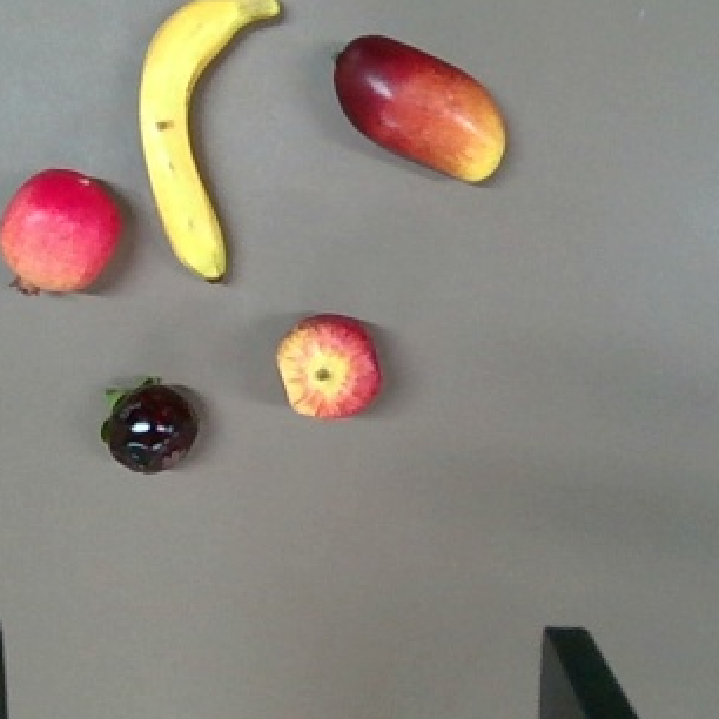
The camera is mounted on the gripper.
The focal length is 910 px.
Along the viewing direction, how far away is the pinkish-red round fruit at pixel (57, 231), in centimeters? approx. 57.5 centimeters
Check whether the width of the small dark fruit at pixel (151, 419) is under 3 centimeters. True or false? false
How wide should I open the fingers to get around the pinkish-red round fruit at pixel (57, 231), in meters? approx. 0.075 meters
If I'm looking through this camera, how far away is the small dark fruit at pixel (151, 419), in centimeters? approx. 60.3 centimeters
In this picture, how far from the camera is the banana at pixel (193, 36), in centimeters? approx. 58.6 centimeters
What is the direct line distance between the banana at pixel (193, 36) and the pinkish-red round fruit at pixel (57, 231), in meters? approx. 0.153 meters
